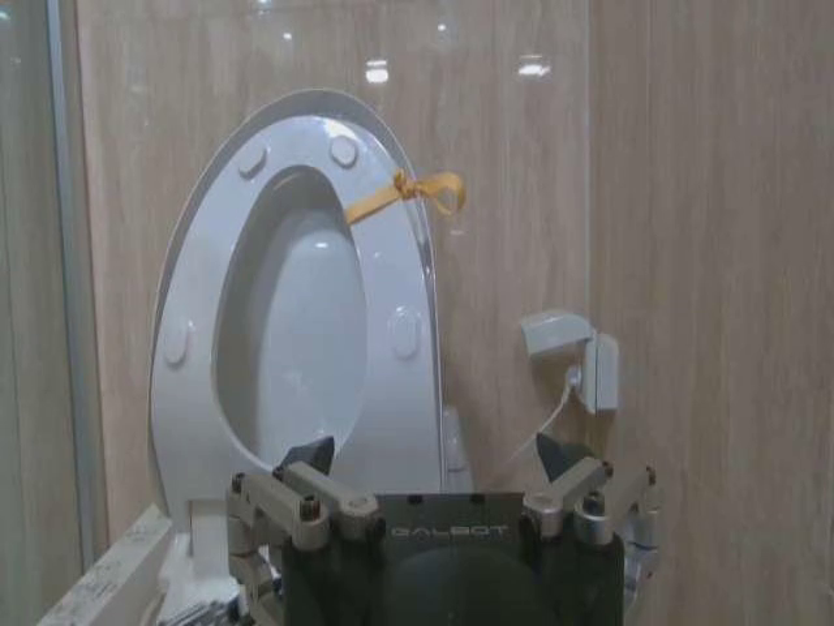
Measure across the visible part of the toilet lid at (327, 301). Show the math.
Real size: about 37.0 cm
Opposite edges: (157, 314), (433, 294)
Size in pixels = sqrt((433 - 157)^2 + (314 - 294)^2) = 277 px
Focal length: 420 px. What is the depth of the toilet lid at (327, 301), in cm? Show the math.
Depth = focal length * real size / size in pixels = 420 * 37.0 / 277 = 56.1 cm
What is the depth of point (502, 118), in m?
0.844
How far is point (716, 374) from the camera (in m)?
0.422
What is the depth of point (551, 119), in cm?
83.6
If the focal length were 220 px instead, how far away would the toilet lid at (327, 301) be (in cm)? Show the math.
Depth = focal length * real size / size in pixels = 220 * 37.0 / 277 = 29.4 cm
